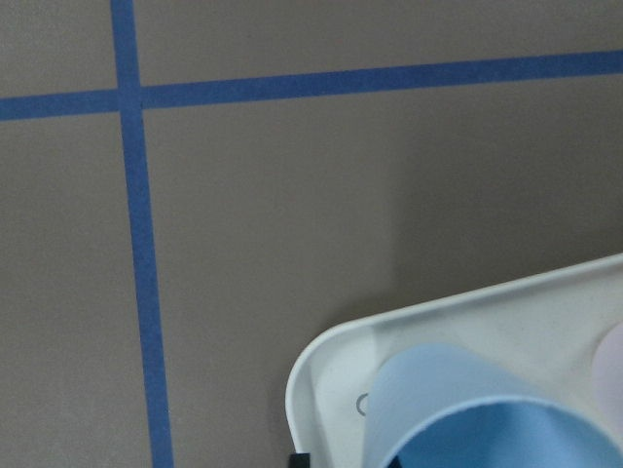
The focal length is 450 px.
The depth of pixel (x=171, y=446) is 21 centimeters.
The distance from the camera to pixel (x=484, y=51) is 19 centimeters.
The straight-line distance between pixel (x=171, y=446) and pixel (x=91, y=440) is 4 centimeters.
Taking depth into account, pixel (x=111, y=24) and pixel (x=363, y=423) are 21 centimeters apart.
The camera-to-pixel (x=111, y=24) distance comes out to 19 centimeters.
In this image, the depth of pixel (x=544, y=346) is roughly 20 centimeters.
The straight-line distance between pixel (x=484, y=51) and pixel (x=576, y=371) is 15 centimeters.
